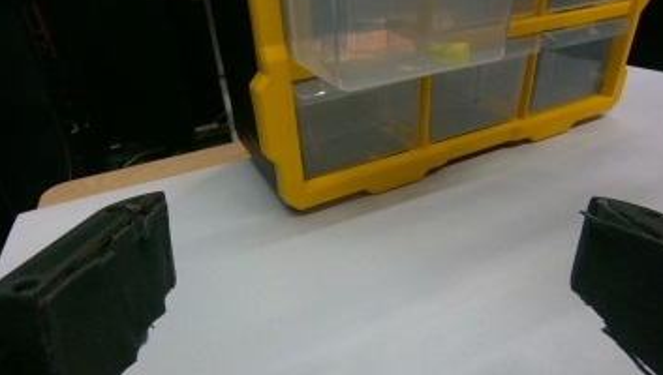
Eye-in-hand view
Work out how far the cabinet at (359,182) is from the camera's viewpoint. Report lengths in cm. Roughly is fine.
34 cm
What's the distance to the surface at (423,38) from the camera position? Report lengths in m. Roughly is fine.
0.24 m
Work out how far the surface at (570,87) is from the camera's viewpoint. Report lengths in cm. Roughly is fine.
42 cm
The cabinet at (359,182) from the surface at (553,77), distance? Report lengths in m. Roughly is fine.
0.23 m
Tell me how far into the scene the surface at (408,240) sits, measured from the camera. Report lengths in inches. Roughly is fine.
12 in
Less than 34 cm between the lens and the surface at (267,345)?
Yes
